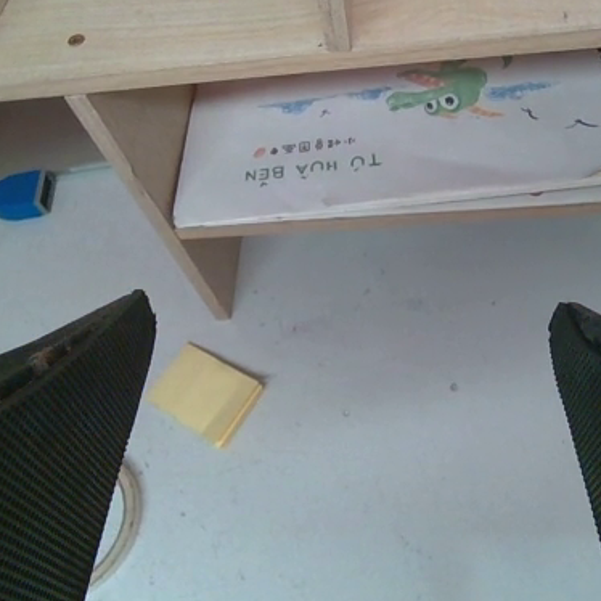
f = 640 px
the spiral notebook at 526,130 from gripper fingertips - 26.7 centimeters
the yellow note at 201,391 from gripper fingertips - 34.5 centimeters
